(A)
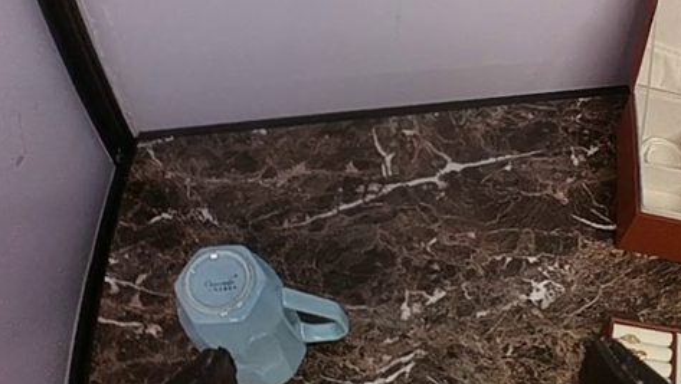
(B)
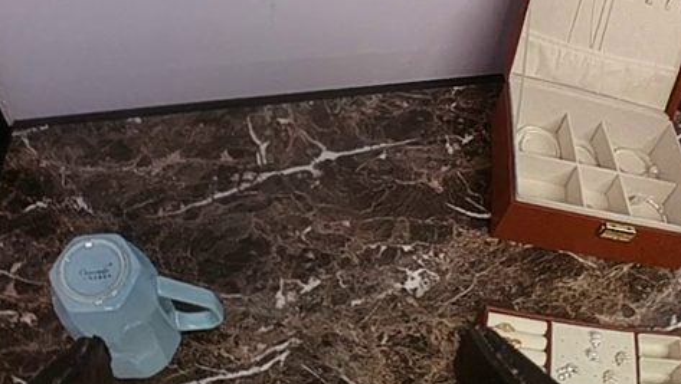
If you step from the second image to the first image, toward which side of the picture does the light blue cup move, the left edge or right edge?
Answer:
right edge
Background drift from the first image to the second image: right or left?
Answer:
left
